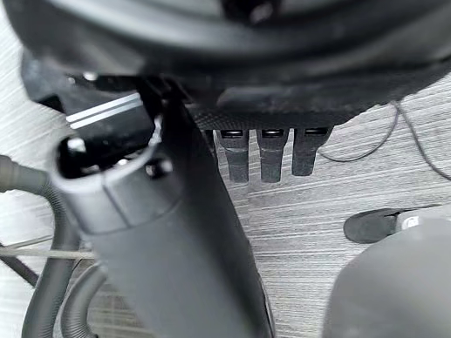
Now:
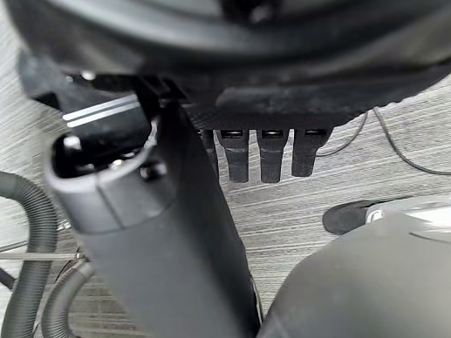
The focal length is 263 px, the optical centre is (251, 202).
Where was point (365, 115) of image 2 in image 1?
[394, 121]
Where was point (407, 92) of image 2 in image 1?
on the gripper
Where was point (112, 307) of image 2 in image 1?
[125, 304]
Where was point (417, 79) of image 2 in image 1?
on the gripper
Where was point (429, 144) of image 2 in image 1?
out of view
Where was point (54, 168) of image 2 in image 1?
on the gripper
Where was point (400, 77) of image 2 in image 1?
on the gripper
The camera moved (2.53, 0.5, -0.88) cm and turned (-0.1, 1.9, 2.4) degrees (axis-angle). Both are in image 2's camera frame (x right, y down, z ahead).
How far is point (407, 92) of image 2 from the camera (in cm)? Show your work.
In image 1: it moves with the camera, so can't triangulate
Estimated depth ≈ 6.0 cm
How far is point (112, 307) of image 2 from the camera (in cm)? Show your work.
In image 1: (125, 304)
Lens distortion: small
Without the rotation = (125, 304) rotated by (0.1, -1.9, -2.4) degrees = (119, 311)
Disparity in x = 119 - 112 = 7 px, too small to triangulate
Estimated depth ≈ 84.9 cm
